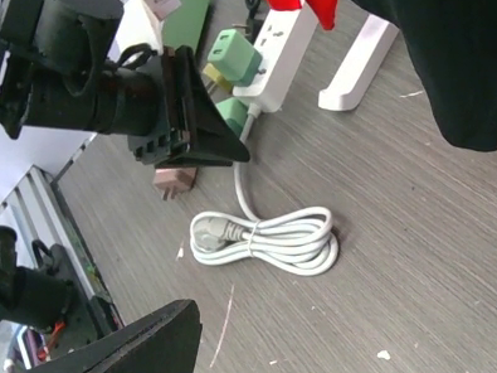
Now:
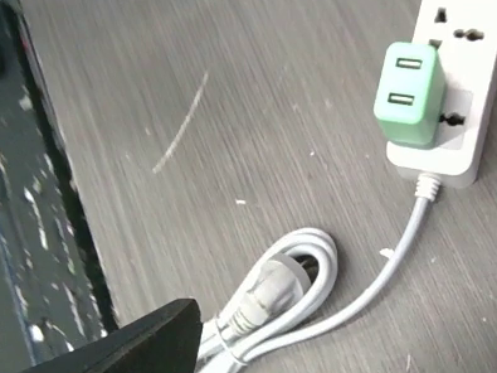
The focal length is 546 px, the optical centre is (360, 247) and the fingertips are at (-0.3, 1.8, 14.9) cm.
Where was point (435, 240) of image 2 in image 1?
[413, 330]
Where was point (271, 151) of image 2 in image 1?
[285, 318]
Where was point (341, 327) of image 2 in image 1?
out of view
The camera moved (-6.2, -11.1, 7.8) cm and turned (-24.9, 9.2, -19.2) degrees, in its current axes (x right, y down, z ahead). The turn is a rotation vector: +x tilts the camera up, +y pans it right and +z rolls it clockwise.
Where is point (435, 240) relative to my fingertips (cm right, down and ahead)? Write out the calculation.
Match in image 1: (413, 330)
Lens distortion: small
With the camera's turn undone = (413, 330) rotated by (24.9, -9.2, 19.2) degrees = (335, 90)
Disparity in y = 90 − 240 = -150 px
Pixels from centre = 90 − 247 = -157 px
Depth = (focal length × move down − pixels from centre × move ahead) / disparity = (546 × (-11.1) − (-157) × 7.8) / (-150) = (-6060.6 − (-1224.6)) / (-150) = -4836 / (-150) = 32.2 cm
Right of the camera = (x − centre x) × depth / focal length = (435 − 360) × 32.2 / 546 = 4.4 cm
Down from the camera = (y − centre y) × depth / focal length = (240 − 247) × 32.2 / 546 = -0.4 cm
From the fingertips = (right, down, depth) − fingertips = (4.4, -0.4, 32.2) − (-0.3, 1.8, 14.9) = (4.7, -2.2, 17.3) cm
Between the fingers? no
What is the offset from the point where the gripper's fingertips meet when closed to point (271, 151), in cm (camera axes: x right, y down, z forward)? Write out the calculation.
Match in image 1: (285, 318)
Lens distortion: small
With the camera's turn undone = (285, 318) rotated by (24.9, -9.2, 19.2) degrees = (208, 29)
Disparity in y = 29 − 151 = -122 px
Pixels from centre = 29 − 247 = -218 px
Depth = (focal length × move down − pixels from centre × move ahead) / disparity = (546 × (-11.1) − (-218) × 7.8) / (-122) = (-6060.6 − (-1700.4)) / (-122) = -4360.2 / (-122) = 35.7 cm
Right of the camera = (x − centre x) × depth / focal length = (271 − 360) × 35.7 / 546 = -5.8 cm
Down from the camera = (y − centre y) × depth / focal length = (151 − 247) × 35.7 / 546 = -6.3 cm
From the fingertips = (right, down, depth) − fingertips = (-5.8, -6.3, 35.7) − (-0.3, 1.8, 14.9) = (-5.5, -8.1, 20.8) cm
Between the fingers? no
